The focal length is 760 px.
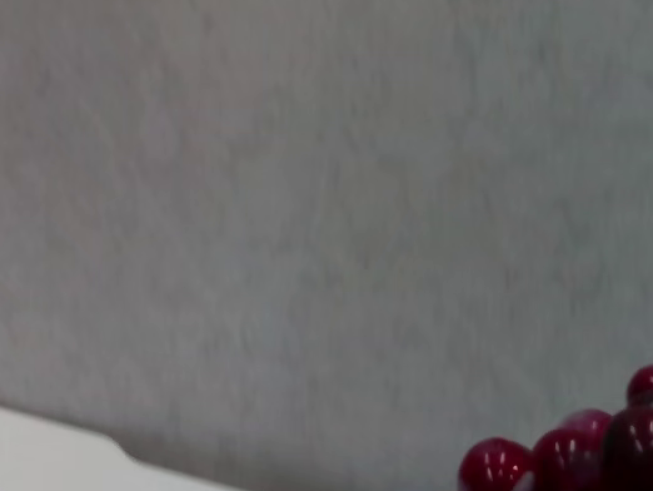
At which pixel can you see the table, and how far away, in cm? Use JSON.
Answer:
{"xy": [18, 475], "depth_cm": 59.0}

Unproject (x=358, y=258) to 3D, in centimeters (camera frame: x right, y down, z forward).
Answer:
(2.4, 1.0, 56.2)

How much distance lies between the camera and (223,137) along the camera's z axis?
57.4 centimetres

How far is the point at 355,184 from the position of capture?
0.550 m

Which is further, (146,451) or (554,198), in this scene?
(146,451)

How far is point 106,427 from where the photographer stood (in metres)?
0.671

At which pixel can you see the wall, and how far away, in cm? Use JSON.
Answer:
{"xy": [318, 201], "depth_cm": 56.2}

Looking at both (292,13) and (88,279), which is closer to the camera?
(292,13)

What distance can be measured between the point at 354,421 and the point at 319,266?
0.125 m

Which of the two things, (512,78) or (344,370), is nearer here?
(512,78)

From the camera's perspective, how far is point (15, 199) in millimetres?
649

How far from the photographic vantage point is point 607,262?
1.663 feet

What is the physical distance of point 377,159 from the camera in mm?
541

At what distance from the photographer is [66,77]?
0.605m

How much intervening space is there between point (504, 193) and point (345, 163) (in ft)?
0.379

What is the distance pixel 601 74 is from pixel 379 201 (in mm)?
170

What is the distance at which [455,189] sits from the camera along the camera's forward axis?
52.8cm

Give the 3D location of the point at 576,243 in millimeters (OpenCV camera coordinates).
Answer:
(170, -1, 511)

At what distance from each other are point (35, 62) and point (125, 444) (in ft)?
1.070
